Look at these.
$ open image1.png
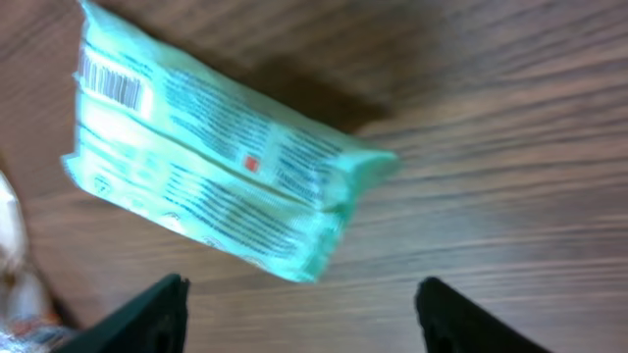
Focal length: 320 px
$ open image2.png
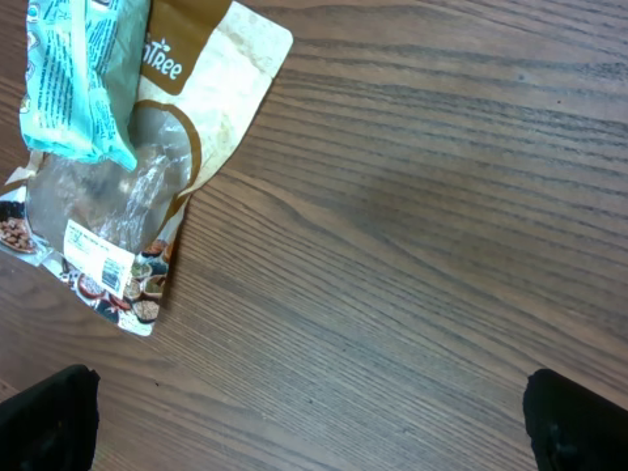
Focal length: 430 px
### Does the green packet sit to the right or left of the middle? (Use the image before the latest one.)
Left.

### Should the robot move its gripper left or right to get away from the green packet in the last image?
Right.

